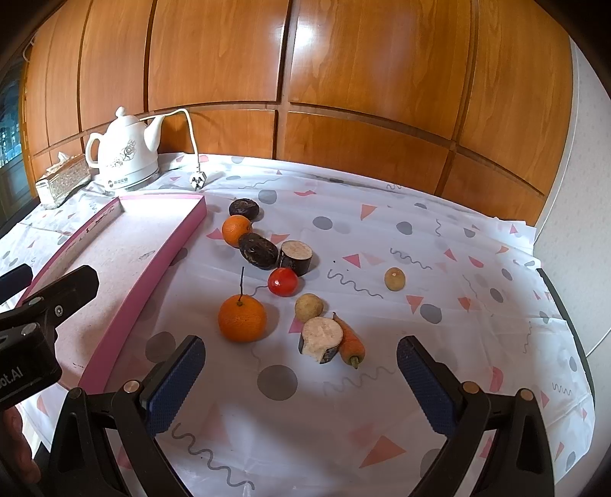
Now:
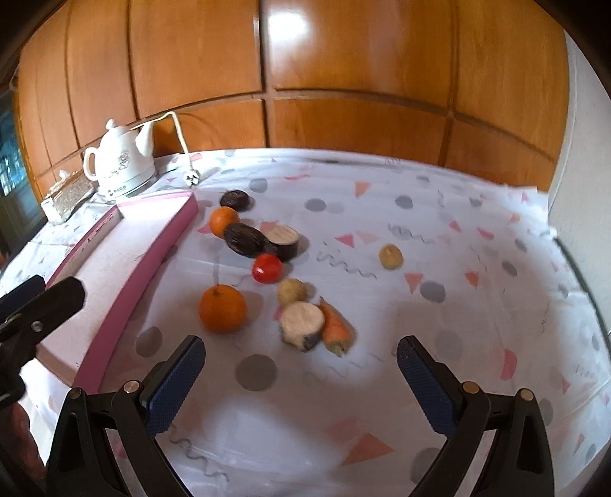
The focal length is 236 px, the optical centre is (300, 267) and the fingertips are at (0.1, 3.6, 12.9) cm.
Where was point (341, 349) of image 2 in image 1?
[358, 362]
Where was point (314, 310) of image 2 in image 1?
[333, 325]
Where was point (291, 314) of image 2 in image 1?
[312, 328]
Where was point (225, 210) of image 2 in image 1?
[239, 218]
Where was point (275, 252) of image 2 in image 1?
[290, 266]
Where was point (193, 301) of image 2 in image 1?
[207, 308]
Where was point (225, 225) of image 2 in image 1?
[241, 234]
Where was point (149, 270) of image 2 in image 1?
[159, 271]
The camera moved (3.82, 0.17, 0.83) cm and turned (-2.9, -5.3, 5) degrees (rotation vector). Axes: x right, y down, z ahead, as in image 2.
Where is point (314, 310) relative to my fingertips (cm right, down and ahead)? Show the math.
Same point in image 1: (333, 325)
Lens distortion: small
Corrected for the turn = (333, 325) rotated by (2.9, 5.3, -5) degrees = (360, 309)
Disparity in x = 360 - 314 = 46 px
Pixels from centre = 360 - 300 = 60 px
Depth = (focal length * move right - pixels from centre * move ahead) / disparity = (236 * 3.82 - 60 * 0.83) / 46 = (901.52 - 49.8) / 46 = 851.72 / 46 = 18.5 cm
Right of the camera = (x - centre x) * depth / focal length = (314 - 300) * 18.5 / 236 = 1.1 cm
Down from the camera = (y - centre y) * depth / focal length = (310 - 267) * 18.5 / 236 = 3.4 cm
From the fingertips = (right, down, depth) - fingertips = (1.1, 3.4, 18.5) - (0.1, 3.6, 12.9) = (1.0, -0.2, 5.6) cm
If I closed now, would that point be between the fingertips? no
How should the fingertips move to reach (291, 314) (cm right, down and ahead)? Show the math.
Same point in image 1: (312, 328)
Lens distortion: small
Corrected for the turn = (312, 328) rotated by (2.9, 5.3, -5) degrees = (339, 314)
Disparity in x = 339 - 291 = 48 px
Pixels from centre = 339 - 300 = 39 px
Depth = (focal length * move right - pixels from centre * move ahead) / disparity = (236 * 3.82 - 39 * 0.83) / 48 = (901.52 - 32.37) / 48 = 869.15 / 48 = 18.1 cm
Right of the camera = (x - centre x) * depth / focal length = (291 - 300) * 18.1 / 236 = -0.7 cm
Down from the camera = (y - centre y) * depth / focal length = (314 - 267) * 18.1 / 236 = 3.6 cm
From the fingertips = (right, down, depth) - fingertips = (-0.7, 3.6, 18.1) - (0.1, 3.6, 12.9) = (-0.8, 0.0, 5.2) cm
If I closed now, would that point be between the fingertips? no
